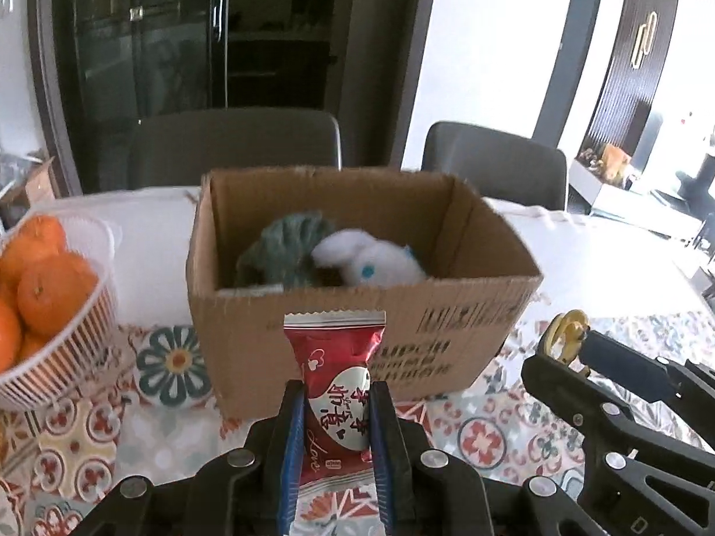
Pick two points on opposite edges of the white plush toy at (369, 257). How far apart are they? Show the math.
True size ≈ 9.5 cm
Endpoints: (311, 256), (414, 259)
Apparent size = sqrt((414 - 311)^2 + (259 - 256)^2) = 103 px
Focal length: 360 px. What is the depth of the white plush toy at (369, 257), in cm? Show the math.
Distance = focal length * true size / apparent size = 360 * 9.5 / 103 = 33.2 cm
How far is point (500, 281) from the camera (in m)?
0.207
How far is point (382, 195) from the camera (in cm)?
31.3
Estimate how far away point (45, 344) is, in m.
0.227
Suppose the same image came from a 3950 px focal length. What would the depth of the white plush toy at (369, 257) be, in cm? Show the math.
Distance = focal length * true size / apparent size = 3950 * 9.5 / 103 = 364.3 cm
